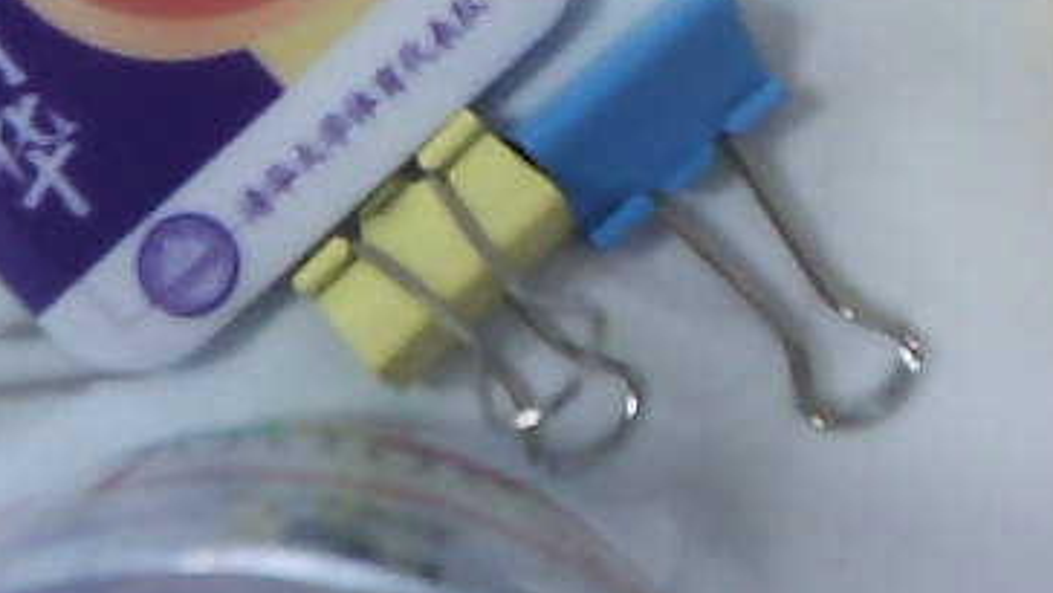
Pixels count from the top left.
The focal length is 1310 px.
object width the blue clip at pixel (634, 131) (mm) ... 16
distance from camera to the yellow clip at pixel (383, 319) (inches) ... 5
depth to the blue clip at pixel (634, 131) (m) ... 0.14
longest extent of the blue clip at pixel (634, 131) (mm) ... 25
